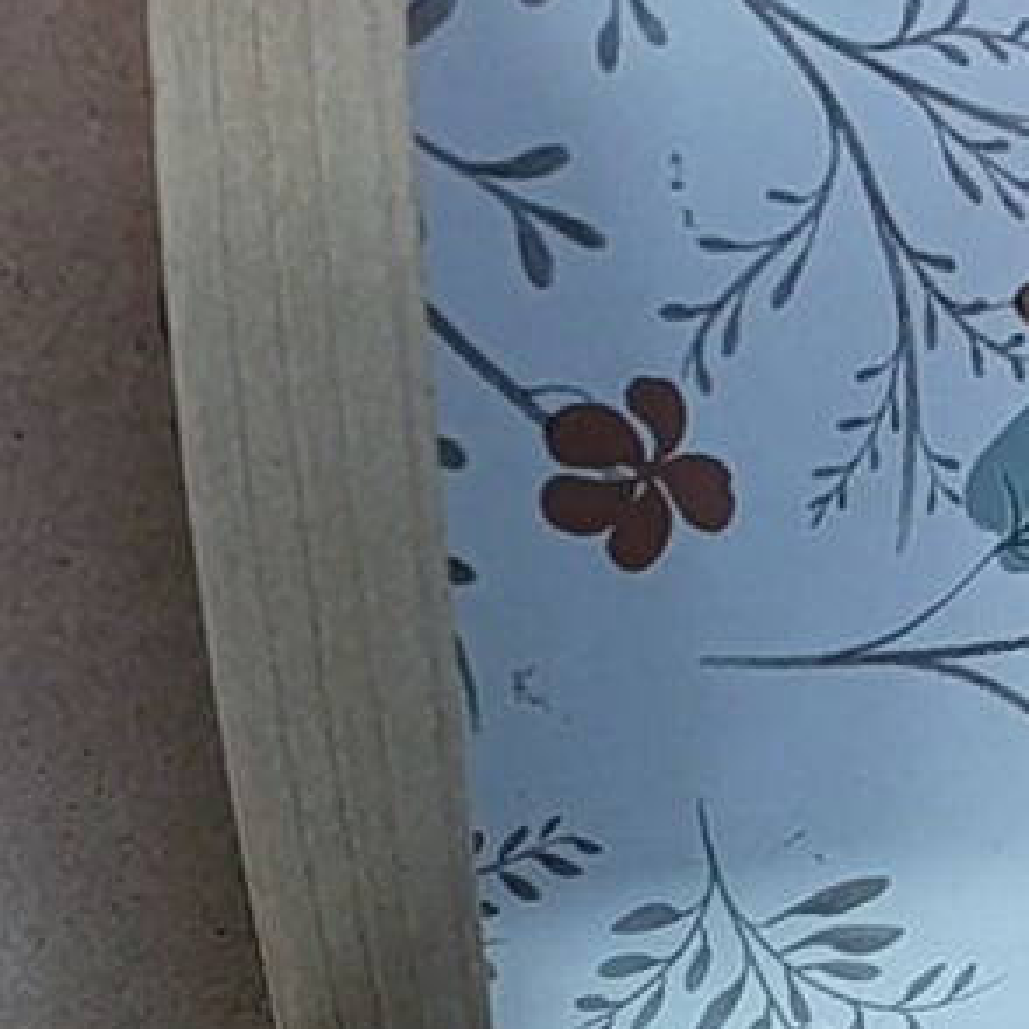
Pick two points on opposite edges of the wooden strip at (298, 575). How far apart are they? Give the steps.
Actual size ≈ 2.0 cm
Edge pixels: (199, 584), (444, 564)
Apparent size = √((444 − 199)² + (584 − 564)²) = 246 px
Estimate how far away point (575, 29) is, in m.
0.10
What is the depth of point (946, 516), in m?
0.12
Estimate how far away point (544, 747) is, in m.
0.12
